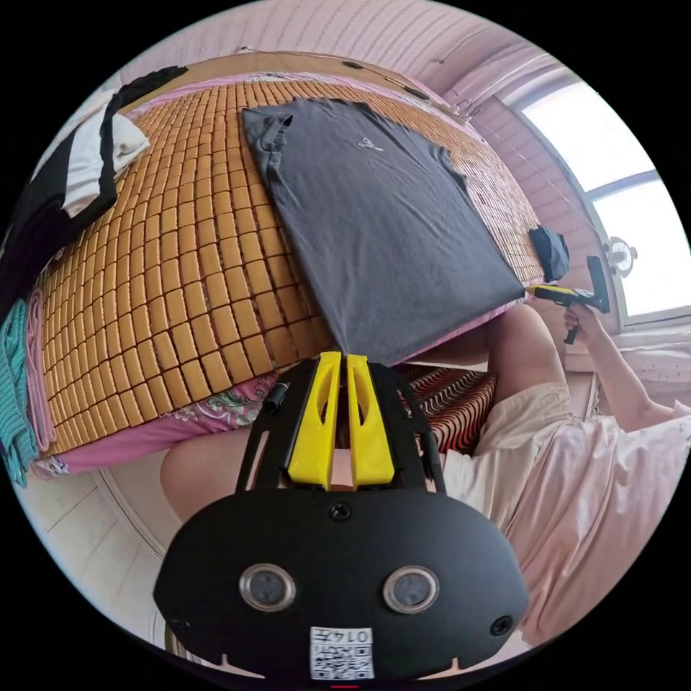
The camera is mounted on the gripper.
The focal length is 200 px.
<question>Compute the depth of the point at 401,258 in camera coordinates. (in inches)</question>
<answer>11.7</answer>
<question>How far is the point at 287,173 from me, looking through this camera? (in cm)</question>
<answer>23.9</answer>
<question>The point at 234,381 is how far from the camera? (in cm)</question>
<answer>20.6</answer>
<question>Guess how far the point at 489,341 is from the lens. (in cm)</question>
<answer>53.4</answer>
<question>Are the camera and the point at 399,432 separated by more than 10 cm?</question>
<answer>No</answer>
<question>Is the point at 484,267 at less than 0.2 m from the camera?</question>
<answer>No</answer>
